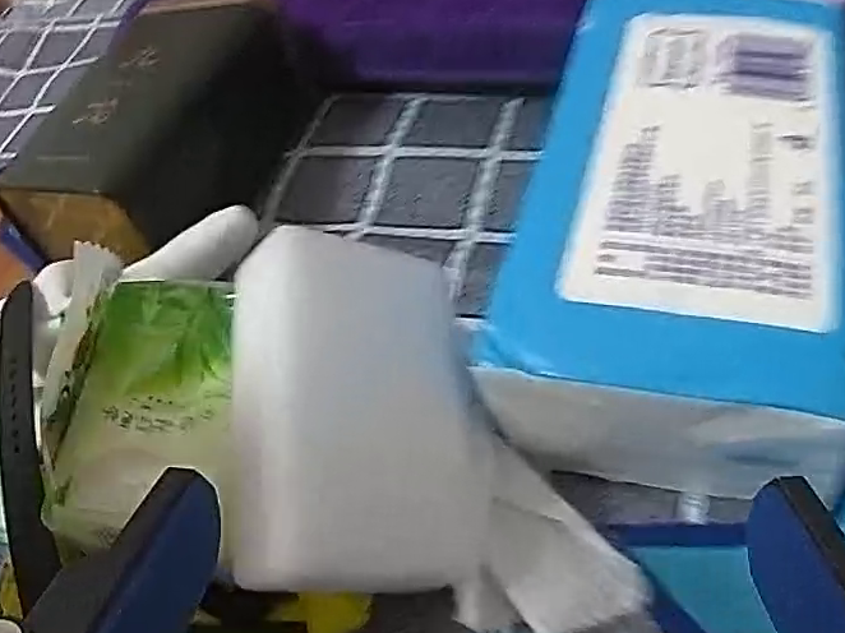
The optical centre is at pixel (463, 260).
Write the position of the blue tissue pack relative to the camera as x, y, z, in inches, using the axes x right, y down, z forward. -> (1.7, 0.3, 6.9)
